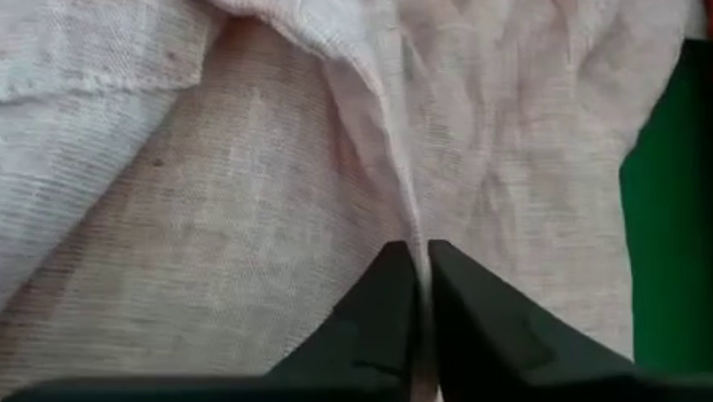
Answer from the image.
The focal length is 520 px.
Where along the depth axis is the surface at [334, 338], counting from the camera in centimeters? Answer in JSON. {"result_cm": 6.6}
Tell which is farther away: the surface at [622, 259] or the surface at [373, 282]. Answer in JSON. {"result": "surface at [622, 259]"}
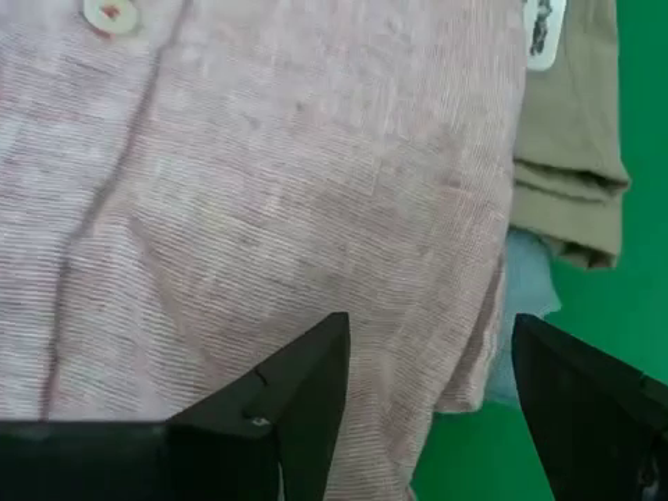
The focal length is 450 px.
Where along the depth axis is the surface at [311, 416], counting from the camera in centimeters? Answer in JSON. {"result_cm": 7.3}
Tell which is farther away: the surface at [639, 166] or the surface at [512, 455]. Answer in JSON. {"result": "surface at [639, 166]"}
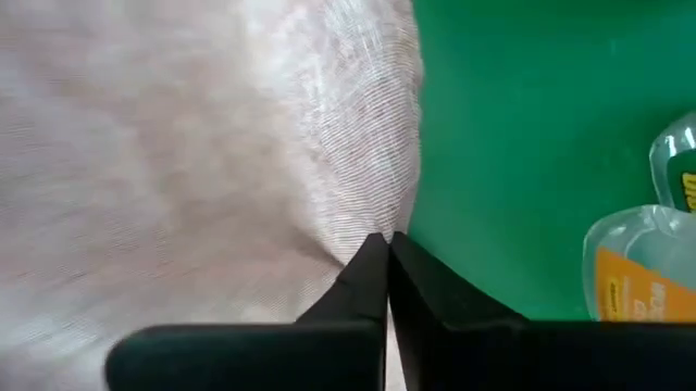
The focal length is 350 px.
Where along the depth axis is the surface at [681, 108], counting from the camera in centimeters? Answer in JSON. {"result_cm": 16.7}
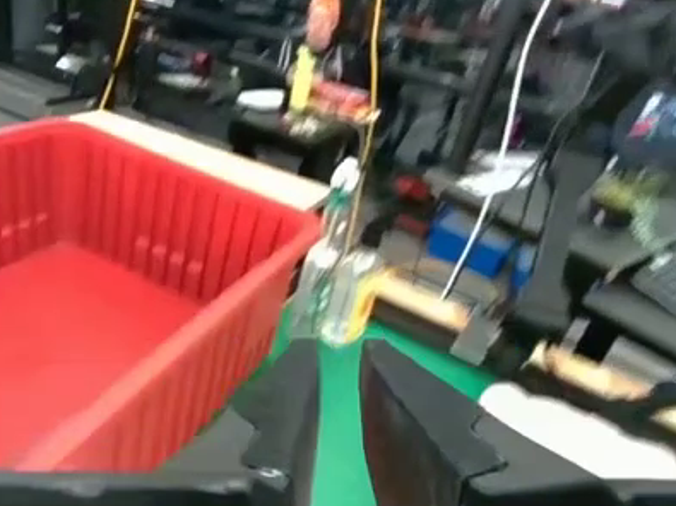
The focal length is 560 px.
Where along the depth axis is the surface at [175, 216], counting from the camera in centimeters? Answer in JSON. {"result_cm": 77.8}
